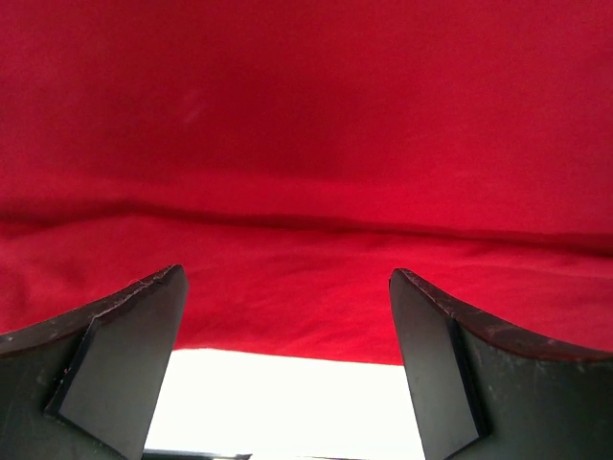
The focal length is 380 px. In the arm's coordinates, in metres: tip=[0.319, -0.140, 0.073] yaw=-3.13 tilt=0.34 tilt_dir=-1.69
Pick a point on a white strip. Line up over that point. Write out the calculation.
White strip: pixel (264, 406)
Spot straight below the gripper: (285, 207)
Gap right in the picture ≈ -0.021 m
Gap up in the picture ≈ -0.185 m
Picture right, in the arm's axes = (cos(yaw), sin(yaw)) = (cos(-3.13), sin(-3.13)) = (-1.000, -0.012)
Picture up, in the arm's axes = (-sin(yaw), cos(yaw)) = (0.012, -1.000)
Move = gap right × picture right + gap up × picture up = -0.021 × (-1.000, -0.012) + (-0.185) × (0.012, -1.000) = (0.019, 0.185) m
Goal = tip + move = (0.319, -0.140) + (0.019, 0.185) = (0.338, 0.045) m
Length of the move = √(0.019² + 0.185²) = 0.186 m
Lined up already (within 0.02 m)? 0.186 ≥ 0.02, so no
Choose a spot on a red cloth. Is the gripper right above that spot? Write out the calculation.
Red cloth: pixel (348, 120)
Spot straight below the gripper: (285, 207)
Gap right in the picture ≈ 0.031 m
Gap up in the picture ≈ 0.047 m
Picture right, in the arm's axes = (cos(yaw), sin(yaw)) = (cos(-3.13), sin(-3.13)) = (-1.000, -0.012)
Picture up, in the arm's axes = (-sin(yaw), cos(yaw)) = (0.012, -1.000)
Move = gap right × picture right + gap up × picture up = 0.031 × (-1.000, -0.012) + 0.047 × (0.012, -1.000) = (-0.030, -0.047) m
Goal = tip + move = (0.319, -0.140) + (-0.030, -0.047) = (0.289, -0.187) m
Length of the move = √((-0.030)² + (-0.047)²) = 0.056 m
Lined up (within 0.02 m)? 0.056 ≥ 0.02, so no
